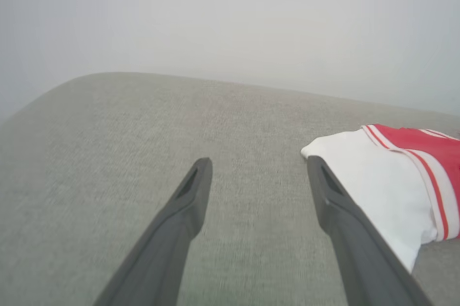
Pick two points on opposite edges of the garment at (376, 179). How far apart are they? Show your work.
Actual size ~ 13.0 cm
Opposite edges: (335, 134), (433, 240)
Size in the image = sqrt((433 - 335)**2 + (240 - 134)**2) = 144 px
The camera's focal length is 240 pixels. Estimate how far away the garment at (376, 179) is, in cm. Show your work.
Depth = focal length * actual size / size in the image = 240 * 13.0 / 144 = 21.7 cm
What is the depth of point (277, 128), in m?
0.29
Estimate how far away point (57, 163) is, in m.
0.22
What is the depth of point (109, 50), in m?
0.55
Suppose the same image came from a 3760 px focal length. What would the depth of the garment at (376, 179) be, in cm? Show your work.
Depth = focal length * actual size / size in the image = 3760 * 13.0 / 144 = 339.4 cm
